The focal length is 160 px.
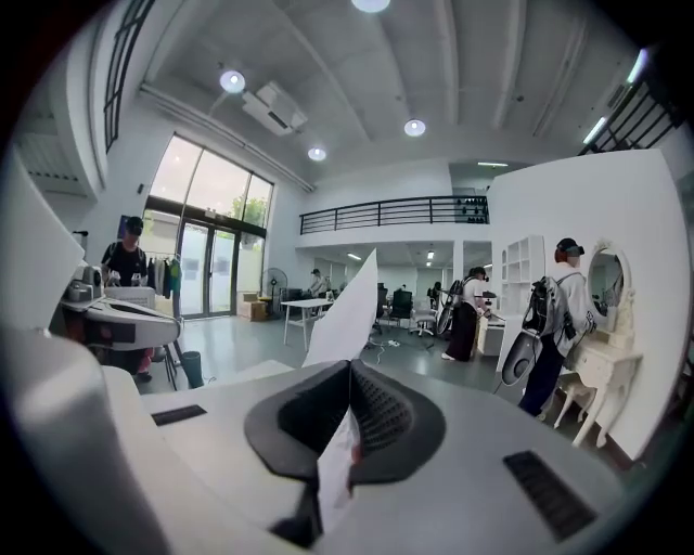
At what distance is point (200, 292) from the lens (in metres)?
3.774

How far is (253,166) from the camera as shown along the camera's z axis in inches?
180.97

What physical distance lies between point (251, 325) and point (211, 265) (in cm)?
224.1

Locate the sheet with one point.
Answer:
(347, 309)

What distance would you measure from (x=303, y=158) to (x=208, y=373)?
313.46 inches

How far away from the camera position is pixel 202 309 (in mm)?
3810

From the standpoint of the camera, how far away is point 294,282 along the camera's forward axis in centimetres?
649.8

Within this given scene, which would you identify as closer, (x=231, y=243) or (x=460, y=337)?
(x=460, y=337)

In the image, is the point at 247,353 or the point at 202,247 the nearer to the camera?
the point at 247,353

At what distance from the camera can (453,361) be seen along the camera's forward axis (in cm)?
243.2

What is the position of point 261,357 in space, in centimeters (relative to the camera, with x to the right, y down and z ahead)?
(-149.7, 131.0, 241.8)

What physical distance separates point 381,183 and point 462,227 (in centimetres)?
325.9

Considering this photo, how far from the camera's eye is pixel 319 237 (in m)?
6.196

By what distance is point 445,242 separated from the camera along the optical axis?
4657 mm

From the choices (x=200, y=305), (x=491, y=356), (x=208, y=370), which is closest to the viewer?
(x=208, y=370)

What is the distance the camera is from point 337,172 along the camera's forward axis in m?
6.190

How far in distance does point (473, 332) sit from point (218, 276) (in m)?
6.547

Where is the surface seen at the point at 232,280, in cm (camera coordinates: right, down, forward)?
(-383.7, 3.4, 466.9)
